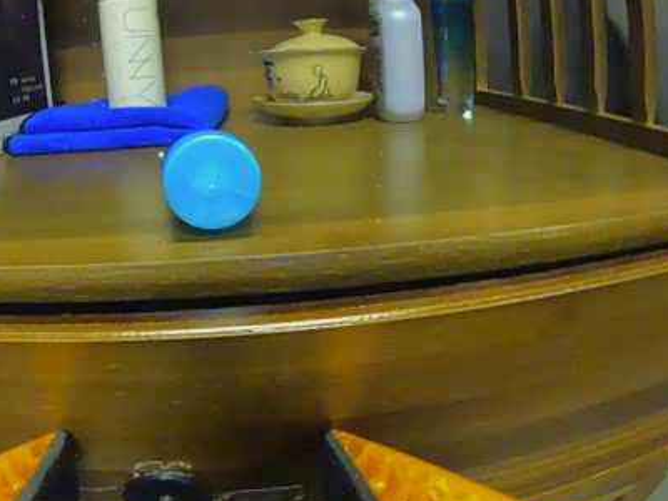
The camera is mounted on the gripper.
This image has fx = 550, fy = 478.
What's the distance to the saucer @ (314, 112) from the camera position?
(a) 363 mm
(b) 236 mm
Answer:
a
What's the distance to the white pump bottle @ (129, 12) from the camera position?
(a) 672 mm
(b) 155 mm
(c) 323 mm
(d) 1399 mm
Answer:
c
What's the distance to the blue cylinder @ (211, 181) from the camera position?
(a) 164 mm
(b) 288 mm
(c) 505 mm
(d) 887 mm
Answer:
a
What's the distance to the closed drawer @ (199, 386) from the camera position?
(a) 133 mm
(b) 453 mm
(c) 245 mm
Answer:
a
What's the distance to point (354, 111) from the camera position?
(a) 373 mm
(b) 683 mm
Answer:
a
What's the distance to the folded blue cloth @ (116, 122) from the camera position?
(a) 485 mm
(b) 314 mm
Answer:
b
